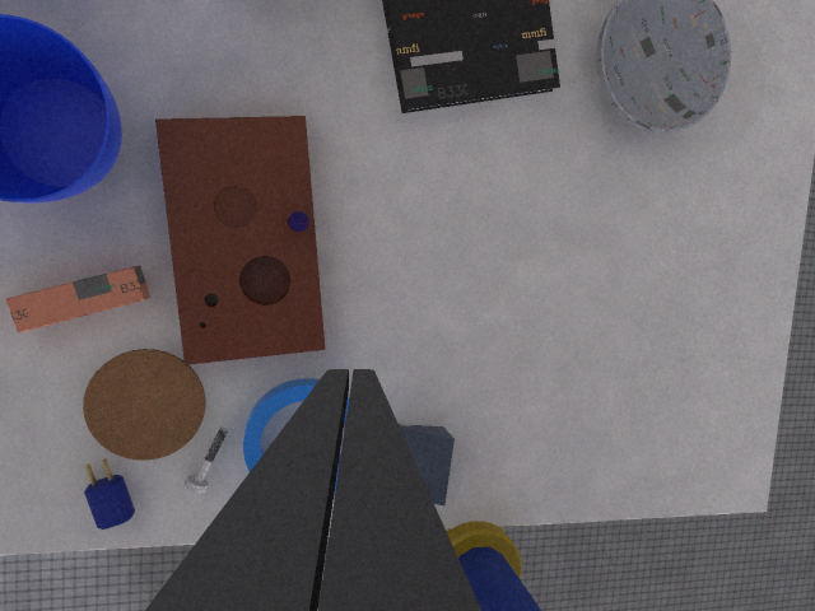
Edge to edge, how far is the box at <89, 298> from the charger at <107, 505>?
11.7 centimetres

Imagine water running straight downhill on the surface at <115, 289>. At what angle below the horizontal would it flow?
0°

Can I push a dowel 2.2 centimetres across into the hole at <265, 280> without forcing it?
yes

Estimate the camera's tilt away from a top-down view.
15°

